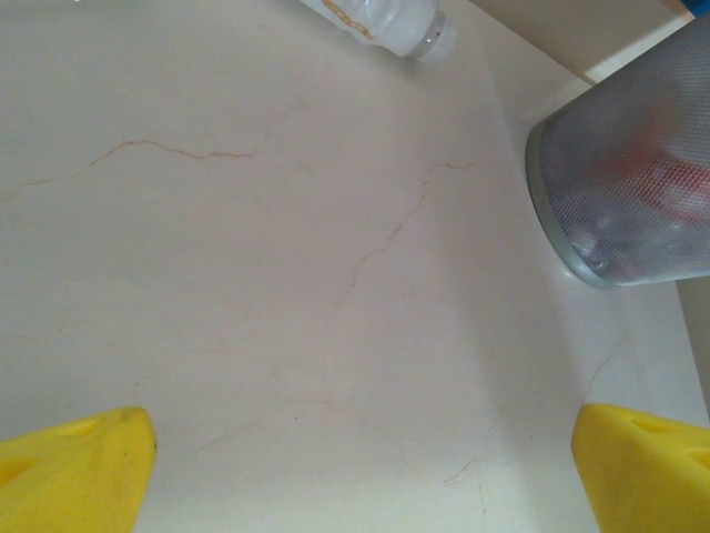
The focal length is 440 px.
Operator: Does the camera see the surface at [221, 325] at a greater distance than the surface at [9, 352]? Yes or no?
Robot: yes
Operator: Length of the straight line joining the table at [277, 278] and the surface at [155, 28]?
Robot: 6.7 inches
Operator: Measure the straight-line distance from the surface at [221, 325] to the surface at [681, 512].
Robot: 8.4 inches
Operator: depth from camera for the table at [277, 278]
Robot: 10.5 inches
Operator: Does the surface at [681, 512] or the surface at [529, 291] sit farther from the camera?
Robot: the surface at [529, 291]
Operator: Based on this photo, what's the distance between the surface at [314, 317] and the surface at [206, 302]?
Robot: 2.6 inches
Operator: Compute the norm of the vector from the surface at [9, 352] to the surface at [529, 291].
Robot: 15.2 inches
